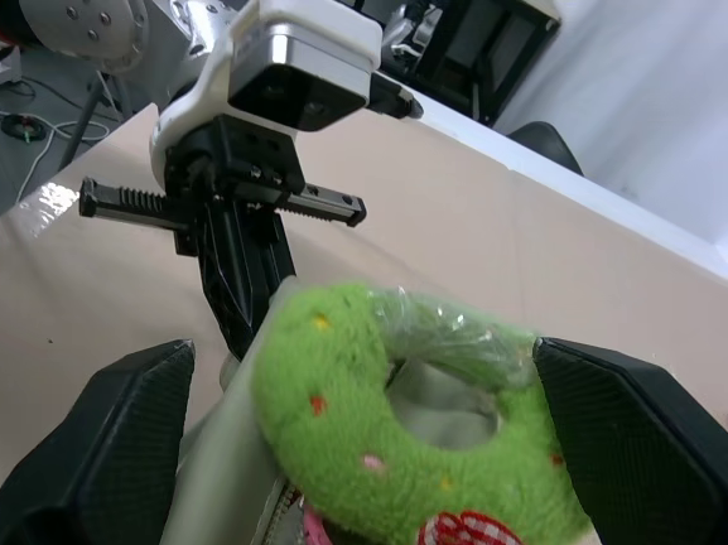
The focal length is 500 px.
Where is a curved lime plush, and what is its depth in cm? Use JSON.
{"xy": [376, 480], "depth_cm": 8.5}
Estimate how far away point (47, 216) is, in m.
0.307
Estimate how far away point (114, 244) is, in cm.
31.3
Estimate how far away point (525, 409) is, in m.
0.097
